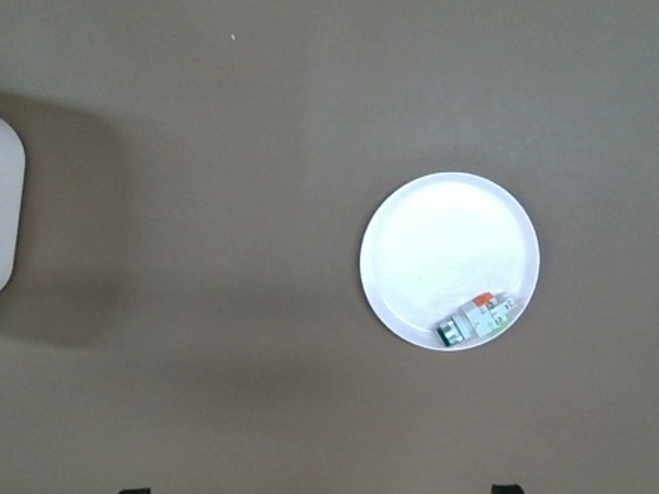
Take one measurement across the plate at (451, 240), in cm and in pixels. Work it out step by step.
Physical span ~ 18.5 cm
Edge pixels: (360, 261), (539, 261)
Apparent span = 539 - 360 = 179 px
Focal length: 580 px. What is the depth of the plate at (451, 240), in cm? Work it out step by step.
Distance from the camera = focal length * physical span / apparent span = 580 * 18.5 / 179 = 59.9 cm
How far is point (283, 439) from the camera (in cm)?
63.8
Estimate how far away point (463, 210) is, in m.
0.596
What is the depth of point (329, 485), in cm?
64.4
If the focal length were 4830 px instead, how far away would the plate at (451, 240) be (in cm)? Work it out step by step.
Distance from the camera = focal length * physical span / apparent span = 4830 * 18.5 / 179 = 499.2 cm
